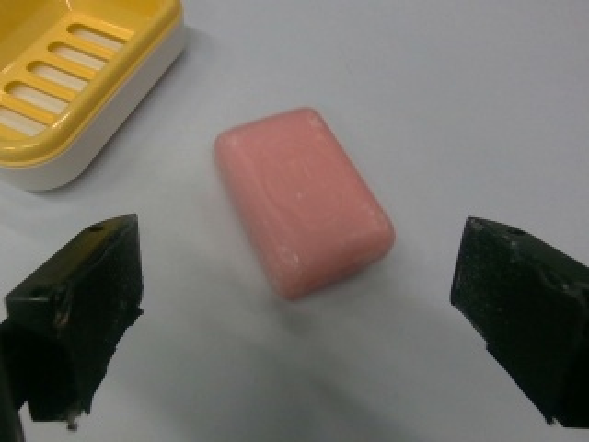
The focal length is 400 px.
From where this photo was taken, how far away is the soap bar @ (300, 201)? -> 16.3 cm
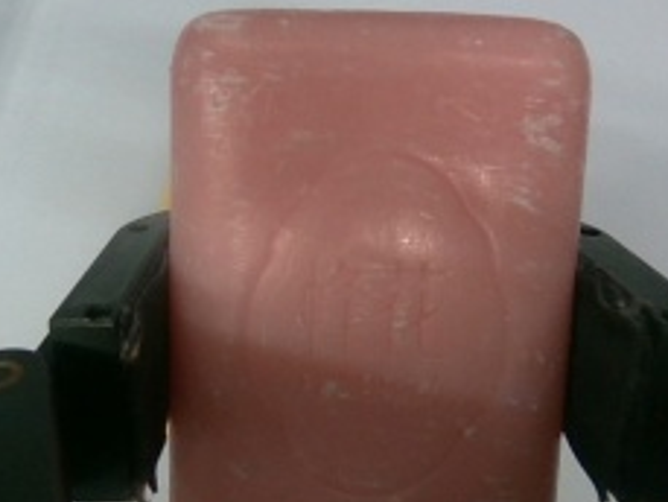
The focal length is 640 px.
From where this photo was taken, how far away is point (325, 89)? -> 6.8 cm
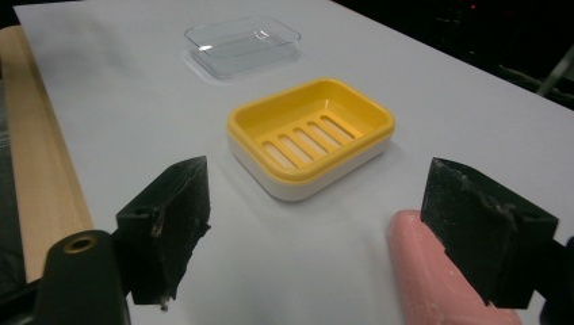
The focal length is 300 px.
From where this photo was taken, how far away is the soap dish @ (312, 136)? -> 27.1 cm
